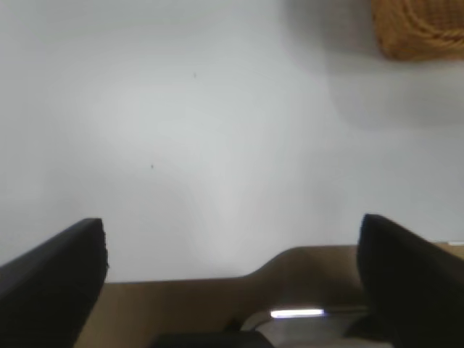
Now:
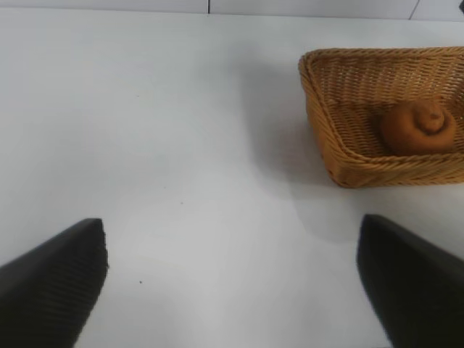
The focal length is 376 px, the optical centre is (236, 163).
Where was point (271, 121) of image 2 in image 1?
out of view
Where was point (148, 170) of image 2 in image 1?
[153, 30]
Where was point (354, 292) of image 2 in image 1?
[384, 185]
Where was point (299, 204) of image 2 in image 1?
[334, 81]
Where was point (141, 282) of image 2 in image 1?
[152, 166]
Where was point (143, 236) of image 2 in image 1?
[151, 115]
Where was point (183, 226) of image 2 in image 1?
[196, 104]
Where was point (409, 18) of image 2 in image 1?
out of view
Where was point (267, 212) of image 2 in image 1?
[295, 89]
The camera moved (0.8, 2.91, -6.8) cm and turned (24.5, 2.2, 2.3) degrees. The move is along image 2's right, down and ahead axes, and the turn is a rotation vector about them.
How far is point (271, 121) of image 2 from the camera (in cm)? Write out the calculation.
Same point in image 1: out of view, so can't triangulate
Depth by eye ≈ 52.4 cm
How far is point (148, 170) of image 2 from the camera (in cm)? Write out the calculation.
Same point in image 1: (153, 30)
Lens distortion: small
Corrected for the turn = (153, 30) rotated by (-24.5, -2.2, -2.3) degrees = (140, 199)
Shift in y = 199 − 170 = 29 px
Pixels from centre = 199 − 163 = 36 px
Depth = (focal length × move down − pixels from centre × move ahead) / shift = (376 × 2.91 − 36 × (-6.8)) / 29 = (1094.16 − (-244.8)) / 29 = 1338.96 / 29 = 46.2 cm
